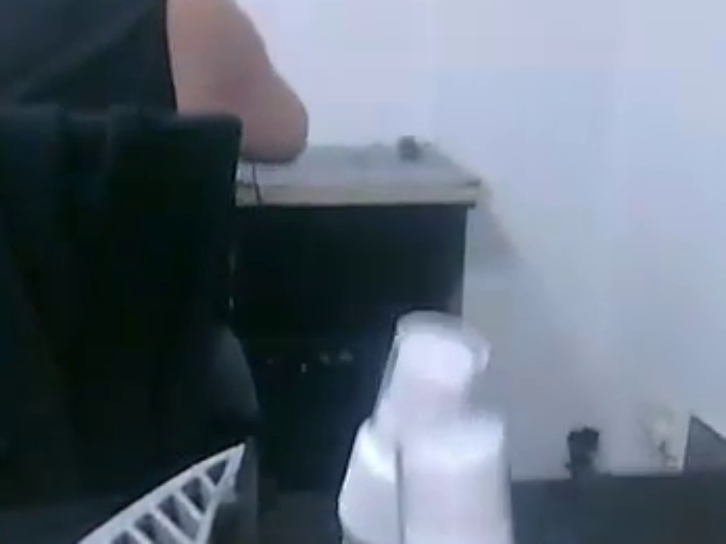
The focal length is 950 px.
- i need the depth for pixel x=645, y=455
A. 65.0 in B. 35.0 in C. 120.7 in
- A.
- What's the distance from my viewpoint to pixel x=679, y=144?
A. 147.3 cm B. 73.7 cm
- A.
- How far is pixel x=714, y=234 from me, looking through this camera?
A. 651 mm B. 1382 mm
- B.
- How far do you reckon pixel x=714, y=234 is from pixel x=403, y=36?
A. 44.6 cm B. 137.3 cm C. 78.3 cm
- C.
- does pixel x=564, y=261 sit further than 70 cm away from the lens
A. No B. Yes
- B.
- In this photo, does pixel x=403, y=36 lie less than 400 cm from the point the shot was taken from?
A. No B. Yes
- B.
